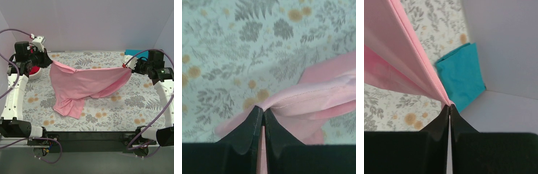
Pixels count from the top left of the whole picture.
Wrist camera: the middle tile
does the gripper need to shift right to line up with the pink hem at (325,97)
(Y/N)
Y
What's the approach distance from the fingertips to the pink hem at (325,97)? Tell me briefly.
Roughly 0.013 m ahead of the tips.
